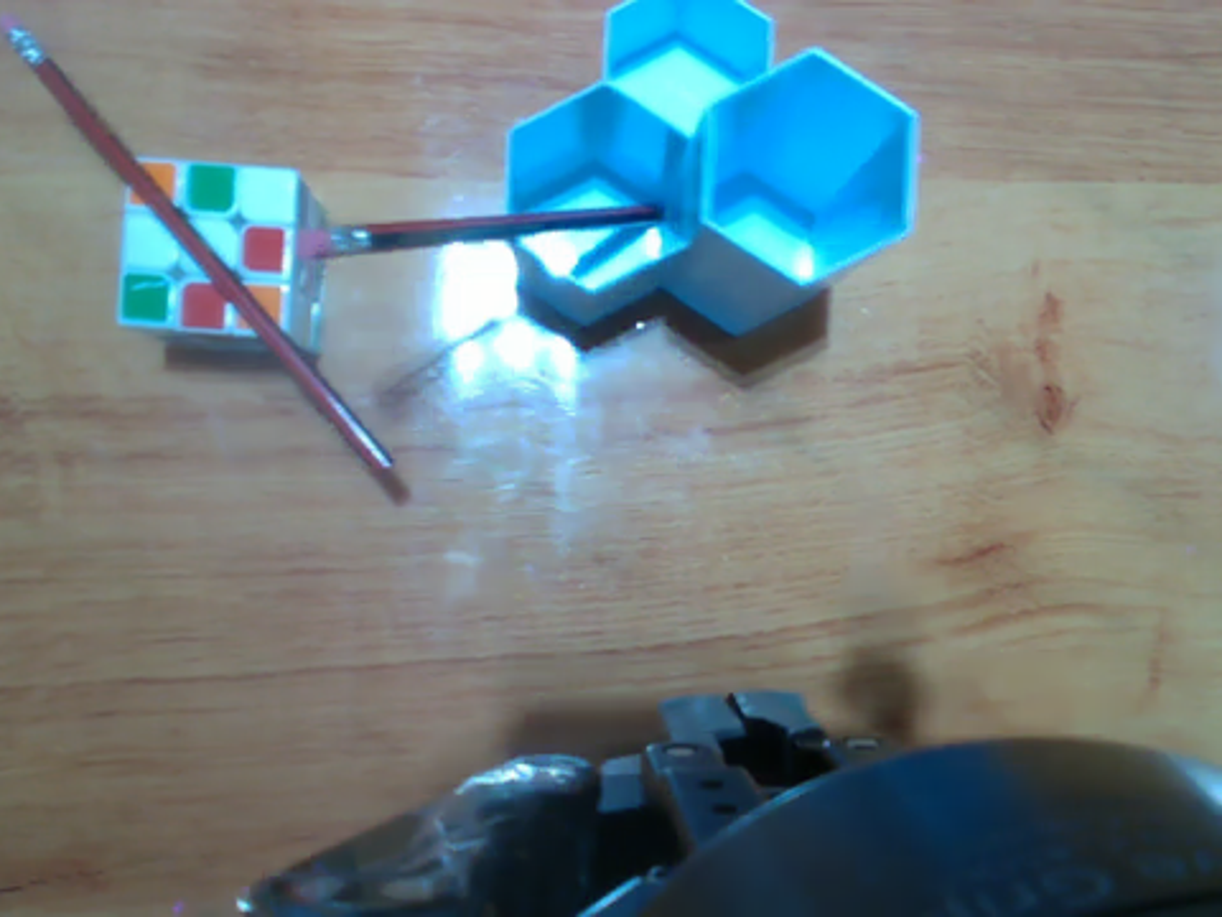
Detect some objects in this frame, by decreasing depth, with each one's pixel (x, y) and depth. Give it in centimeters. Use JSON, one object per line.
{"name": "blue hexagonal pencil holder", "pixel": [770, 184], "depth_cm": 41.3}
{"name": "rubik's cube", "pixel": [253, 217], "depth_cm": 37.3}
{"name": "brown pencil", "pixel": [502, 227], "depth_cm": 33.5}

